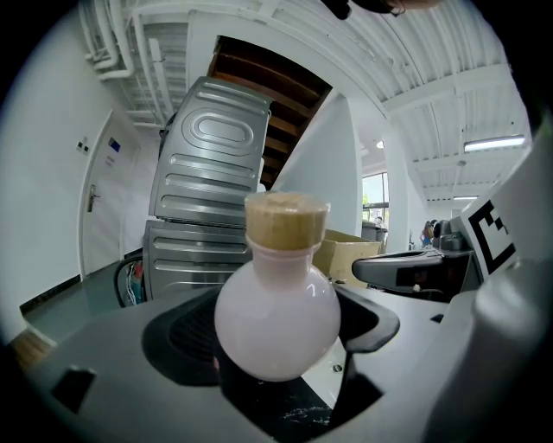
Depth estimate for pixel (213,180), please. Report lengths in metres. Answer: 0.525 metres
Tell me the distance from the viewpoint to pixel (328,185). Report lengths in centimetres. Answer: 121.5 centimetres
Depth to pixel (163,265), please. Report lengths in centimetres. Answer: 43.3 centimetres
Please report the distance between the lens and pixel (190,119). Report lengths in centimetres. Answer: 44.9 centimetres
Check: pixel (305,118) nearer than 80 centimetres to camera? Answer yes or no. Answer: No
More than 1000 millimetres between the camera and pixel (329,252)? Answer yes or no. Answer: No
